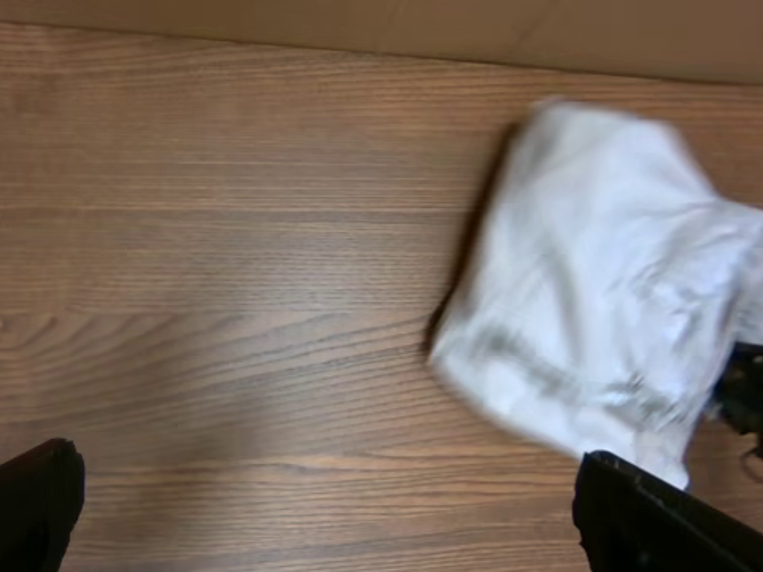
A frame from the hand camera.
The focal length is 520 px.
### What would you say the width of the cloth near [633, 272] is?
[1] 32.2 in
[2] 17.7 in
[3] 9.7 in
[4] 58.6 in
[3] 9.7 in

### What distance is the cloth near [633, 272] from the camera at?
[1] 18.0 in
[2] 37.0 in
[1] 18.0 in

